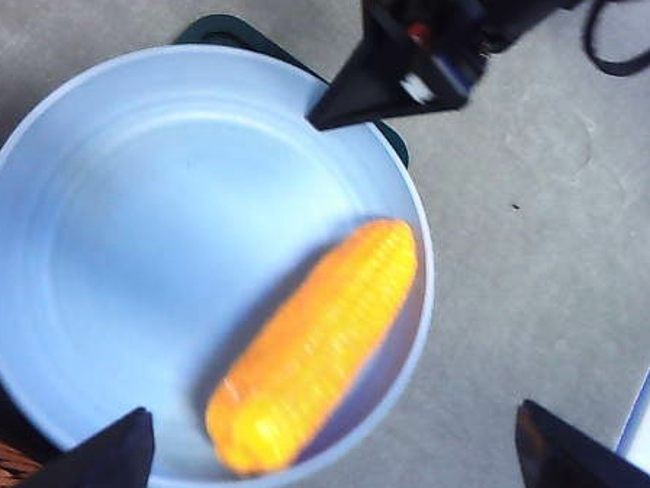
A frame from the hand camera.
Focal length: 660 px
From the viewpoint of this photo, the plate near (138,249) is 13 inches away.
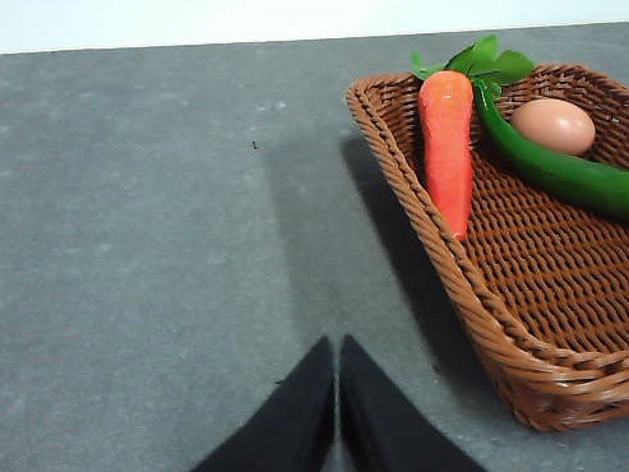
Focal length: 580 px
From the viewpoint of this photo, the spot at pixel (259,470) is 3 inches away.
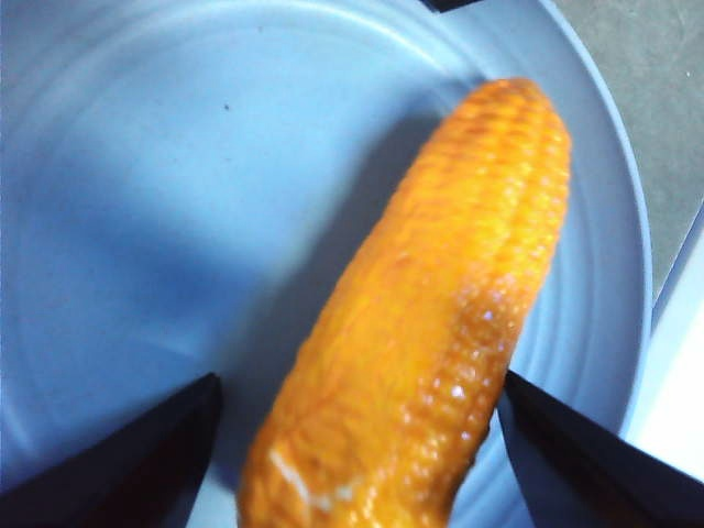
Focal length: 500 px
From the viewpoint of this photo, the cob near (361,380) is 4 inches away.
